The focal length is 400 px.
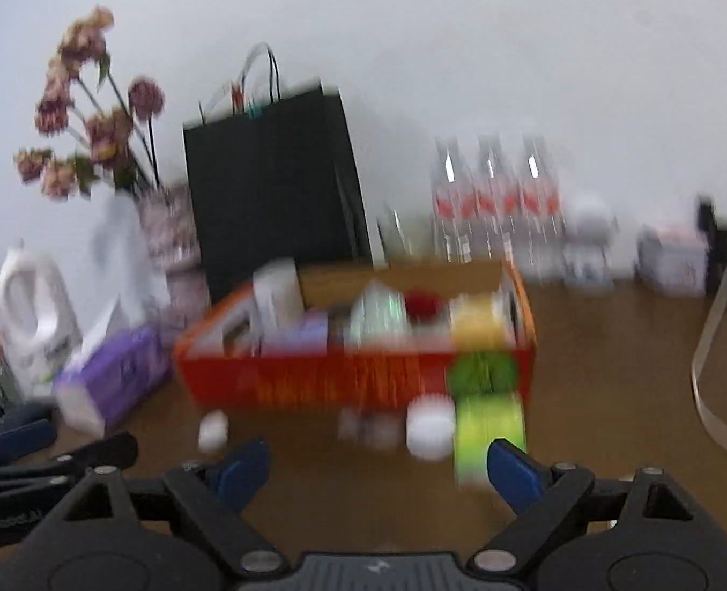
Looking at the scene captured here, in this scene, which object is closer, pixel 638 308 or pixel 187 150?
pixel 638 308

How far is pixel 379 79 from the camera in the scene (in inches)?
21.88

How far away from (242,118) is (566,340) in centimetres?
52.7

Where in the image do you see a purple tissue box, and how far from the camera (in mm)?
[111,376], 375 mm

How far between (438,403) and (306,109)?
416mm

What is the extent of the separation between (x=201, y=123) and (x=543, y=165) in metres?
0.512

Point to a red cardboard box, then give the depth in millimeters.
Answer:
(325, 379), 318 millimeters

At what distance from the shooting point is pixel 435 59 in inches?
20.57

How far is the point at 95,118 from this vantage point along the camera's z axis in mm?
466

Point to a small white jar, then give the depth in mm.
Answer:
(214, 431), 323 mm

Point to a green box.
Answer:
(489, 430)

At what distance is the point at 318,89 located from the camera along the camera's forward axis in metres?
0.480

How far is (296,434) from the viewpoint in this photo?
322mm

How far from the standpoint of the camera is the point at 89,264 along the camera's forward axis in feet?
2.821

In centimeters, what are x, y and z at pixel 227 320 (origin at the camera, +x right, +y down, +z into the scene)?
(-16.0, 2.7, 45.1)

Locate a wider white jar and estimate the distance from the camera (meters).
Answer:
[431,433], 0.276 meters

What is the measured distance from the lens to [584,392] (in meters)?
0.304

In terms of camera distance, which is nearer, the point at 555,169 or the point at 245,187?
the point at 555,169

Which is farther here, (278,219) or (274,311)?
(278,219)

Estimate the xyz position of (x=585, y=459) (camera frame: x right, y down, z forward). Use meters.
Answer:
(0.158, 0.112, 0.233)

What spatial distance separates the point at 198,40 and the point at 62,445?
27.32 inches

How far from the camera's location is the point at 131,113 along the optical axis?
19.55 inches
